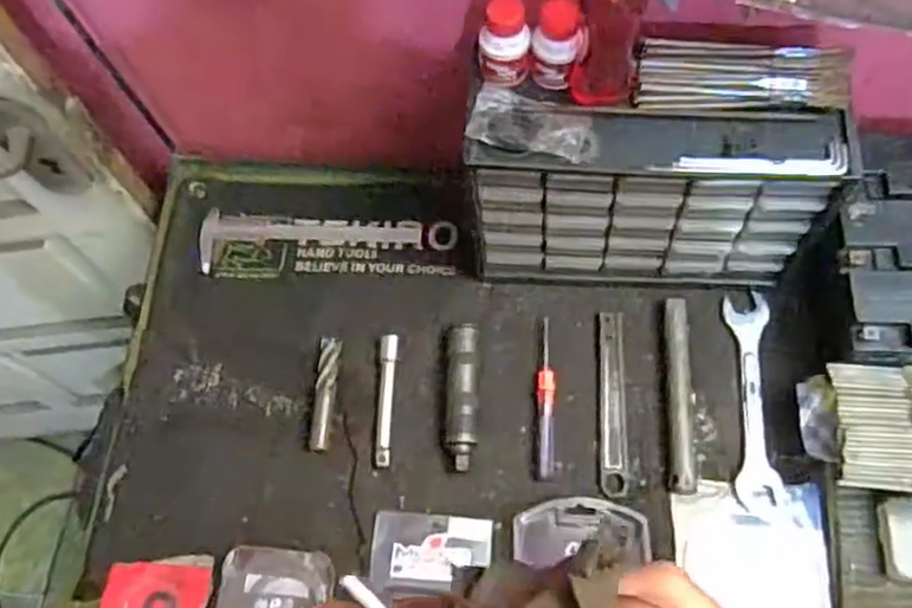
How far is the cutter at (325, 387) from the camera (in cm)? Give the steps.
Opposite edges: (331, 337), (318, 452)
True span parallel to the image plane ~ 10.8 cm
Span in the image = sqrt((331 - 318)**2 + (452 - 337)**2) = 116 px
Focal length ~ 800 px
Depth = focal length * true span / span in the image = 800 * 10.8 / 116 = 74.5 cm
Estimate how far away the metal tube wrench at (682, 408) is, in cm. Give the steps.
Opposite edges: (676, 298), (684, 495)
True span parallel to the image plane ~ 18.0 cm
Span in the image = sqrt((684 - 676)**2 + (495 - 298)**2) = 197 px
Depth = focal length * true span / span in the image = 800 * 18.0 / 197 = 73.1 cm
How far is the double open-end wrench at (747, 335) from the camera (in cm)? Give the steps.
Opposite edges: (750, 294), (771, 518)
True span parallel to the image plane ~ 21.0 cm
Span in the image = sqrt((771 - 750)**2 + (518 - 294)**2) = 225 px
Depth = focal length * true span / span in the image = 800 * 21.0 / 225 = 74.7 cm
